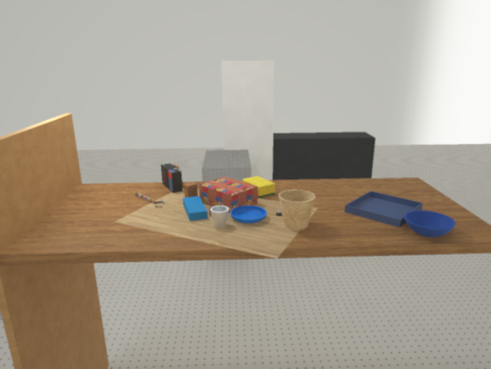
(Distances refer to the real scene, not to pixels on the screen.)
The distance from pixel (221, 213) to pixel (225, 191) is 13.5 centimeters.
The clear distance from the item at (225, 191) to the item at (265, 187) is 4.0 centimeters.
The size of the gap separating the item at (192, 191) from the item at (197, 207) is 1.6 centimeters.
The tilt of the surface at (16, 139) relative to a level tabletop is 89°.
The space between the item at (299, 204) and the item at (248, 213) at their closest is 4.9 centimeters.
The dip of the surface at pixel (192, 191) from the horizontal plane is 90°.
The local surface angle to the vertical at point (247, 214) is 88°.
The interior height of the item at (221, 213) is 4.4 centimeters.
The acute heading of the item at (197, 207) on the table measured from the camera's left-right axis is 73°.
